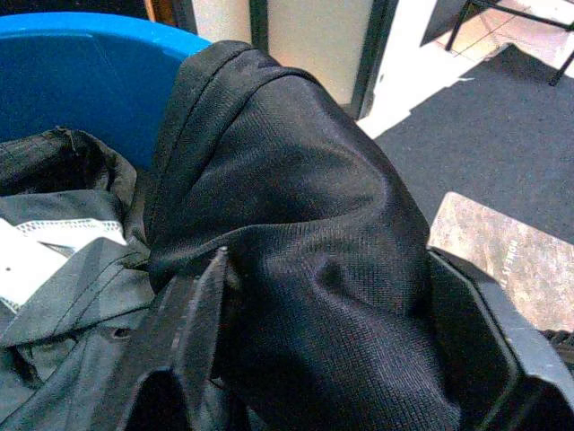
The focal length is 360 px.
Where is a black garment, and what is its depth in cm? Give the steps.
Pixel: (265, 172)
Endpoints: (150, 267), (423, 220)
Size in the image = √((423 − 150)² + (267 − 220)²) = 277 px
Physical size ≈ 10.0 cm
Depth = focal length × physical size / size in the image = 360 × 10.0 / 277 = 13.0 cm
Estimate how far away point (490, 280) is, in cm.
8.6
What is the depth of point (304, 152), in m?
0.116
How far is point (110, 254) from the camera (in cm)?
17.5
